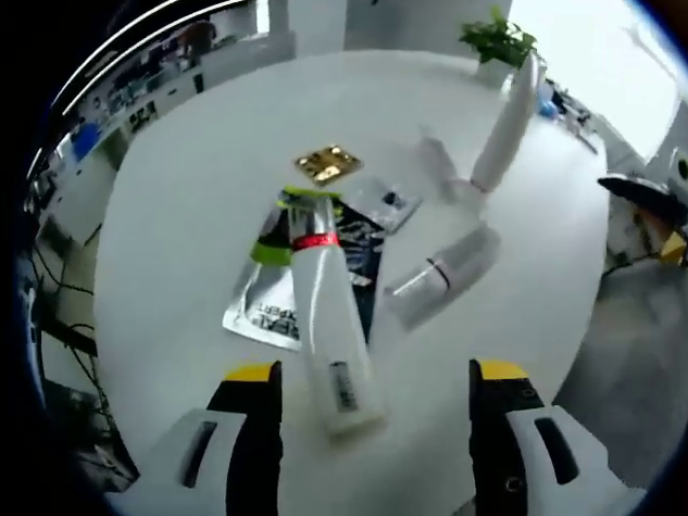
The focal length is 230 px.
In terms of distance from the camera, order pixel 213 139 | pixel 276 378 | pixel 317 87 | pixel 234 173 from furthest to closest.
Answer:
pixel 317 87 > pixel 213 139 > pixel 234 173 > pixel 276 378

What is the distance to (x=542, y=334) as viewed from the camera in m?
0.151

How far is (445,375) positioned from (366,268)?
108mm

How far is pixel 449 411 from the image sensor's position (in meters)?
0.132

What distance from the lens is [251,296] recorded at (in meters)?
0.182

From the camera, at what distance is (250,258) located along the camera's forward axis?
199 mm

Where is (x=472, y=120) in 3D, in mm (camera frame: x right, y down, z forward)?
(249, -283, 351)

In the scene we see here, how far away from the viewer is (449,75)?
1.822 feet

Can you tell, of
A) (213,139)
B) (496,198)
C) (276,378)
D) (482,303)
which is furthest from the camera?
(213,139)

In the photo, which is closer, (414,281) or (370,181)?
(414,281)

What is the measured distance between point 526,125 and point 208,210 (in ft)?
1.128

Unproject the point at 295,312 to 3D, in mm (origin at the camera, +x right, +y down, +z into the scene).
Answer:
(-39, 42, 174)

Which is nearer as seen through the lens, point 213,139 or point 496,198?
point 496,198

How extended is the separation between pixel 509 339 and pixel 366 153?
0.266m

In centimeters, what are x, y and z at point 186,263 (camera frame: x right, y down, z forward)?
(-17.0, 0.4, 20.5)

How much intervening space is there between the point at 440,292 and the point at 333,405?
0.108 metres

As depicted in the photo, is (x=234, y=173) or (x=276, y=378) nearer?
(x=276, y=378)

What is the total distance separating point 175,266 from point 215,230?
0.205ft

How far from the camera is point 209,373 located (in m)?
0.152

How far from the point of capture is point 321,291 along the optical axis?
0.142 meters

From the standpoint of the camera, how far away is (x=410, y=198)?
0.232 m

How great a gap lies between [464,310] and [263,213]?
21.5cm

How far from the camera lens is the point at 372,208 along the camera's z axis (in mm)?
224
